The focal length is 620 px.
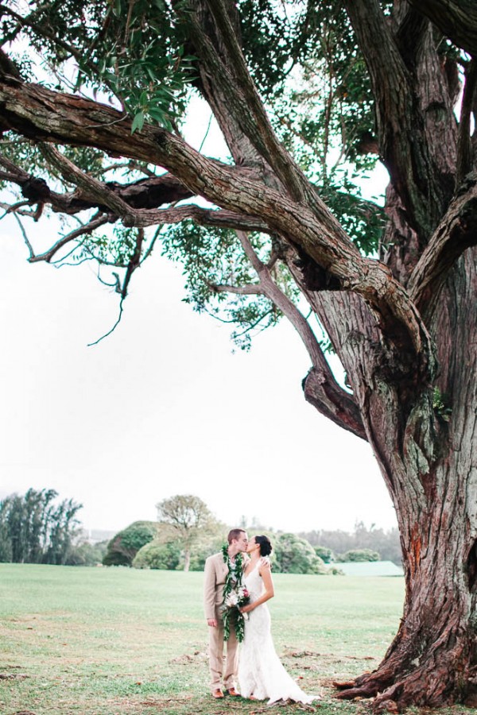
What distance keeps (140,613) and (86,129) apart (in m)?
11.8

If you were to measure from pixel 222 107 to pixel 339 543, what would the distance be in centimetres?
2400

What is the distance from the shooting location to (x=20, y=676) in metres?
6.83

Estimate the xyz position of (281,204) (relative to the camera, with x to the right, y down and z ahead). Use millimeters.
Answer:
(333, -1176, 4730)

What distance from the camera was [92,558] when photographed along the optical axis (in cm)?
2384

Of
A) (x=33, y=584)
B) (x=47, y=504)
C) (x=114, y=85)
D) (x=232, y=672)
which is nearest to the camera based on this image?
(x=114, y=85)

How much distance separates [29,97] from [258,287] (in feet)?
15.8

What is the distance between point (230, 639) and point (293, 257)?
3.96 m

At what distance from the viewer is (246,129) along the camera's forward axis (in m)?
5.18

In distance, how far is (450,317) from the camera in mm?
6426

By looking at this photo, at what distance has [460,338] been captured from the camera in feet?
20.6

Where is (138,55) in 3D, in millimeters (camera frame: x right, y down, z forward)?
(-846, -2565, 5223)

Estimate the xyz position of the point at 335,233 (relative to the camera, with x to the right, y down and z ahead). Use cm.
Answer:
(81, -104, 513)

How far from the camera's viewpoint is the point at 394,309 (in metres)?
5.01

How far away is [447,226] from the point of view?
5.08 m

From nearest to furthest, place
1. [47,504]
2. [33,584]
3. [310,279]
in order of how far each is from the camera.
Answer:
[310,279] < [33,584] < [47,504]

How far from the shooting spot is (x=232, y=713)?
5281 mm

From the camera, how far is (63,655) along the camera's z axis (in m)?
8.52

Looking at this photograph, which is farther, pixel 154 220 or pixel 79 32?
pixel 79 32

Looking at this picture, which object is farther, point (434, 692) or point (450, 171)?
point (450, 171)

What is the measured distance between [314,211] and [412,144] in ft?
6.01

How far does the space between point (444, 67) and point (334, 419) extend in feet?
15.7
